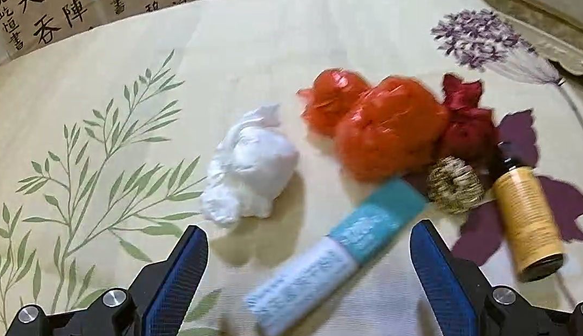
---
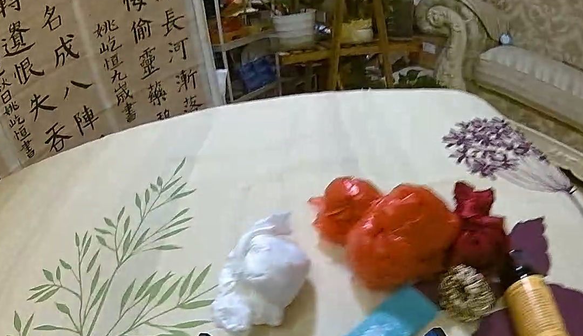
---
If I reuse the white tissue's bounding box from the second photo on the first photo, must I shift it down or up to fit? up
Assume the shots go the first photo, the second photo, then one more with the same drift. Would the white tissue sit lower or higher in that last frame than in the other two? lower
